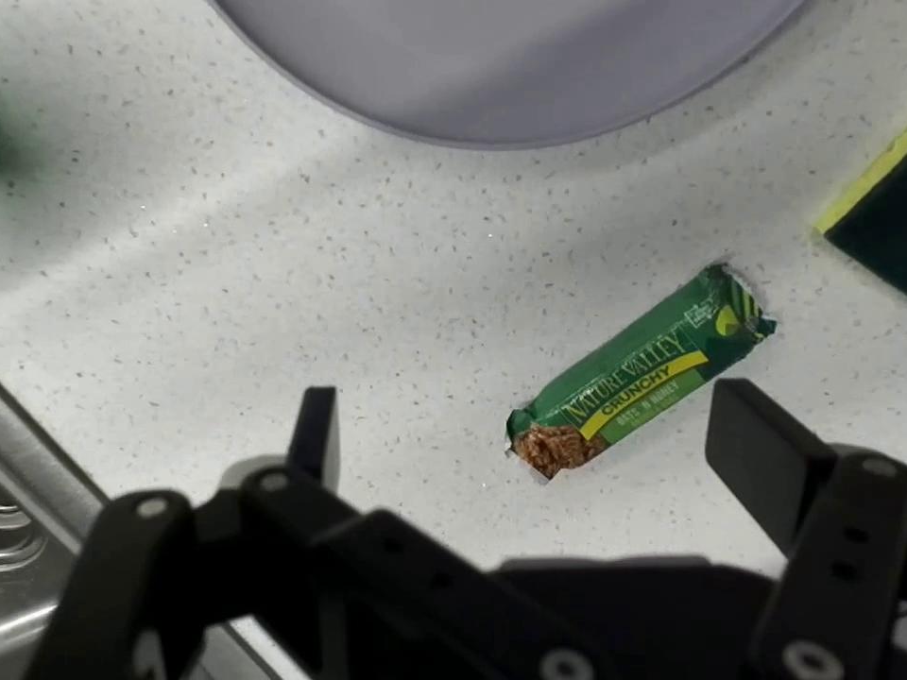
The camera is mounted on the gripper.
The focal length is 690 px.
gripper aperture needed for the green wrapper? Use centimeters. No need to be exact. About 4 cm
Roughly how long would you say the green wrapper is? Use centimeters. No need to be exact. About 13 cm
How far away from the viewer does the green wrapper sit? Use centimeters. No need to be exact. About 30 cm
